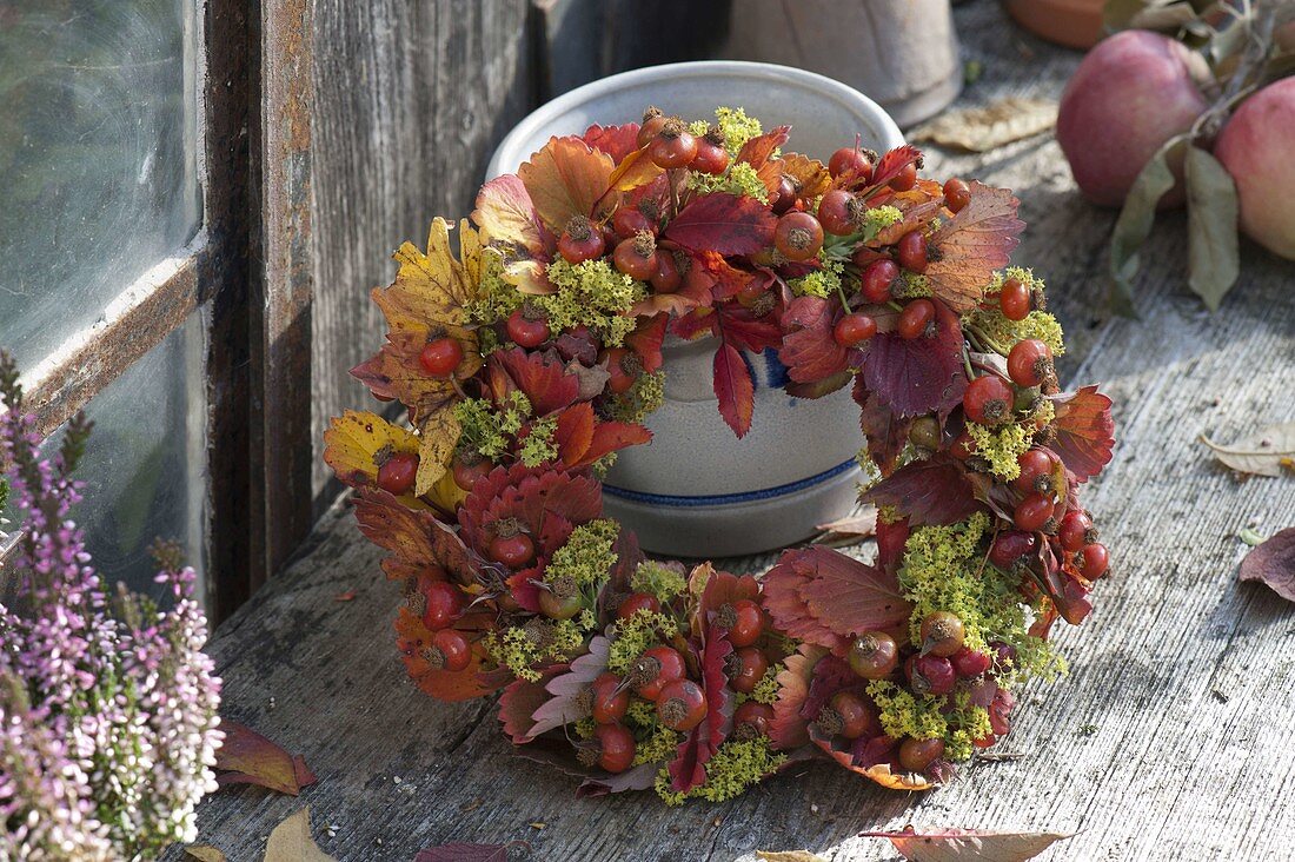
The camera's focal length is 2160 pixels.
How far away from the viewer does the stoneware bowl sit? Answer in mm. A rough figure will do. Write numbers in words.
Answer:
Seven hundred ninety millimetres.
What's the depth to the red apple near x=1127, y=111? Answer in mm. A rough figure will do. Write numbers in words.
Answer:
Nine hundred eighty-two millimetres.
How far do you reckon the autumn wreath near x=591, y=388 is from the stoneware bowl near x=689, y=423? Answer in mm. A rough figure will do. Write numbers in words.
Answer:
Sixty-six millimetres.
Are the camera and the surface at x=1013, y=40 less than 2700 millimetres apart? Return a boolean.
Answer:
True
Could you estimate how far the autumn wreath is from the camera? Answer in mm. A rough figure will do. Write numbers in words.
Answer:
Seven hundred thirty-five millimetres.
Say the depth of the surface at x=5, y=198. Answer in mm. A rough figure will do. Write numbers in words.
Answer:
Seven hundred ten millimetres.
I'd like the distance from the camera to the surface at x=573, y=241. Answer in mm. A rough figure will do. Write numbers in words.
Answer:
Seven hundred twenty-three millimetres.
Depth of the surface at x=284, y=333 from the viewer? Answer in mm. A rough figure will do. Write numbers in words.
Answer:
Eight hundred twenty-six millimetres.
